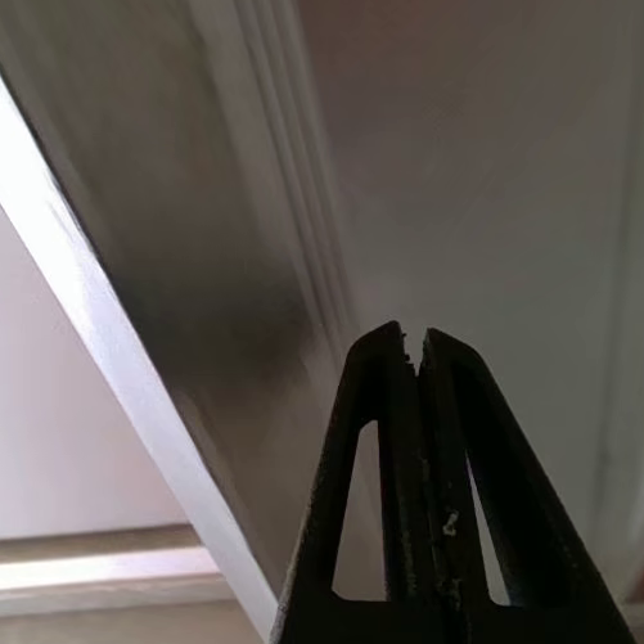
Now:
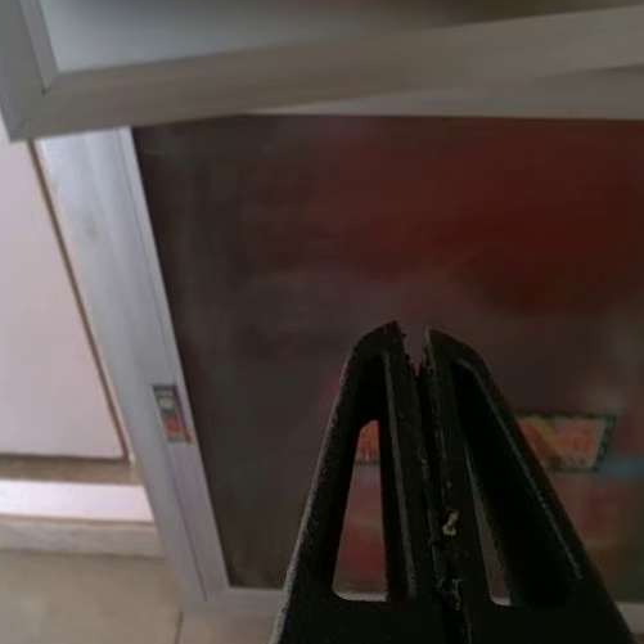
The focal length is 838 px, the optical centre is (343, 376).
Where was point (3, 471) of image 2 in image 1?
[118, 544]
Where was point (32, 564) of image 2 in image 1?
[156, 617]
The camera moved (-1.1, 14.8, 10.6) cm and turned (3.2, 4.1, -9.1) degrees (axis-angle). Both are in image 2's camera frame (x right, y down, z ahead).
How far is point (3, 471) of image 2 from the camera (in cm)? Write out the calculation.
Match in image 1: (118, 544)
Lens distortion: small
With the camera's turn undone = (118, 544) rotated by (-3.2, -4.1, 9.1) degrees = (21, 554)
Shift in y = 554 − 471 = 83 px
Pixels from centre = 554 − 376 = 178 px
Depth = (focal length × move down − pixels from centre × move ahead) / shift = (838 × 14.8 − 178 × 10.6) / 83 = (12402.4 − 1886.8) / 83 = 10515.6 / 83 = 126.7 cm
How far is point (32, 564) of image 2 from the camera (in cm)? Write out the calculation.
Match in image 1: (156, 617)
Lens distortion: small
With the camera's turn undone = (156, 617) rotated by (-3.2, -4.1, 9.1) degrees = (47, 635)
Shift in y = 635 − 564 = 71 px
Pixels from centre = 635 − 376 = 259 px
Depth = (focal length × move down − pixels from centre × move ahead) / shift = (838 × 14.8 − 259 × 10.6) / 71 = (12402.4 − 2745.4) / 71 = 9657 / 71 = 136.0 cm
